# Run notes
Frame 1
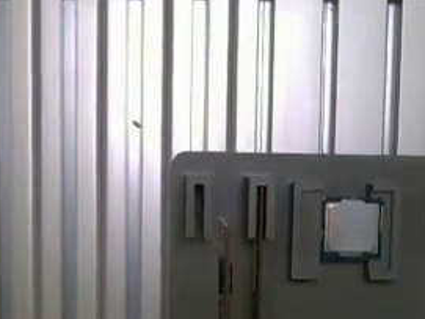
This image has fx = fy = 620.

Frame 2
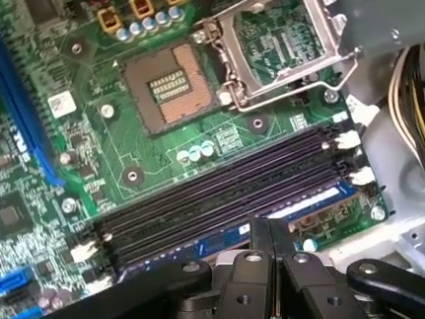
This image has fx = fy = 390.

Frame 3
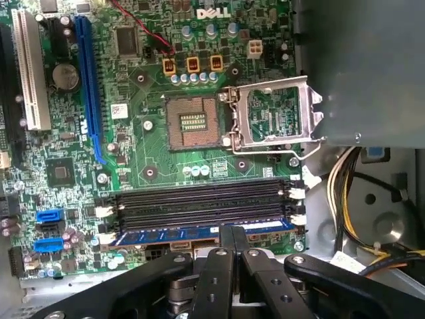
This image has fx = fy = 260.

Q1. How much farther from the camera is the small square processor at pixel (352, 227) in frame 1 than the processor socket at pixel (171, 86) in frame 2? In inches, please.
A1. 6.1 in

